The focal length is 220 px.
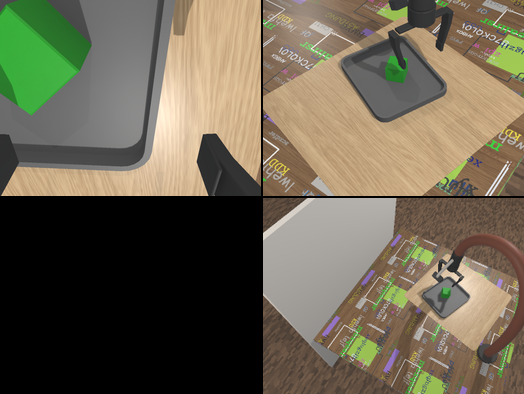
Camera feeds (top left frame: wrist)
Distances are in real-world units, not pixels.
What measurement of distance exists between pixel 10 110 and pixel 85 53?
3.52 inches

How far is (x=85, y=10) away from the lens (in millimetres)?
134

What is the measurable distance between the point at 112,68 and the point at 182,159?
0.11m

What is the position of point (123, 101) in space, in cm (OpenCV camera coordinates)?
(-0.5, 0.2, 16.9)

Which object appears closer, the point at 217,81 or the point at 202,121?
the point at 217,81

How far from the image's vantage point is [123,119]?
178 millimetres

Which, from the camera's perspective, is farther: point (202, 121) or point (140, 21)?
point (202, 121)

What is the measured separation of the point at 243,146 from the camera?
0.20 metres

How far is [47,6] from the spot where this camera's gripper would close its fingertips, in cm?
8.7

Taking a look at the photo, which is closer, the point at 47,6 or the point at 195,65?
the point at 47,6

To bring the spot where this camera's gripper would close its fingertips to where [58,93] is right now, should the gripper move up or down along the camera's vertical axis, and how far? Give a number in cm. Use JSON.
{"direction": "up", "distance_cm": 2.9}

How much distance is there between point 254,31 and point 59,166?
18.1 cm

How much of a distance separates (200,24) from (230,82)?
0.05 metres

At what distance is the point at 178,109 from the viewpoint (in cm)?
17.7

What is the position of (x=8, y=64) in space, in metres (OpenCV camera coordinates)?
(-0.060, -0.017, 0.108)

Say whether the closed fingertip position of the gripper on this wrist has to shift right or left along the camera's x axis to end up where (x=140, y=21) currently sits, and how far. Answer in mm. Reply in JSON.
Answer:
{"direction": "right", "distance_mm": 18}

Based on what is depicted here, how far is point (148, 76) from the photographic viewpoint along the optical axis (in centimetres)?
15.8

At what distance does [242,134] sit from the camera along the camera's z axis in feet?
0.62

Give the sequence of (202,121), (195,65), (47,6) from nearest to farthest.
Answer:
(47,6) < (195,65) < (202,121)

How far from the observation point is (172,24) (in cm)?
14.2

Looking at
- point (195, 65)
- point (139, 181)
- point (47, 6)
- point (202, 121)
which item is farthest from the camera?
point (139, 181)

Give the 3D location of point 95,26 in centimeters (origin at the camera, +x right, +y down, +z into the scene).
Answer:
(-2.2, -4.5, 14.0)

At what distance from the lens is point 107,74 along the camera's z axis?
157 millimetres

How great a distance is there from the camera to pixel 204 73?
0.16 m

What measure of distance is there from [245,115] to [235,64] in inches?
1.95

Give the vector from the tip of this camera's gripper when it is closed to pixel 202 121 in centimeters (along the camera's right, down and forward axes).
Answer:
(7.1, -0.6, 7.2)

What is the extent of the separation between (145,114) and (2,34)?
0.363ft
